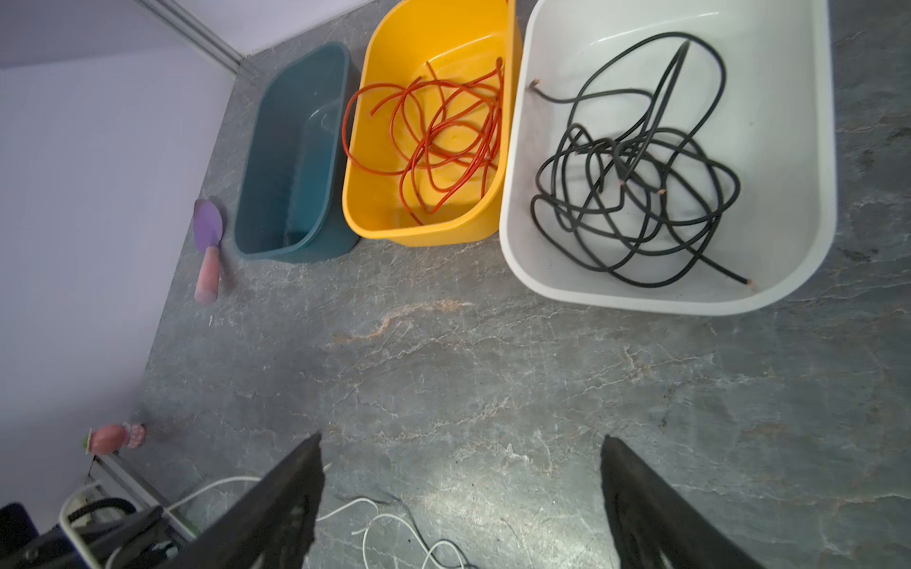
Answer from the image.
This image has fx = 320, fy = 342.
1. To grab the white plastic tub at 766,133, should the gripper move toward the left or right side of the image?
right
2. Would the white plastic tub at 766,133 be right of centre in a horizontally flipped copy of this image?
no
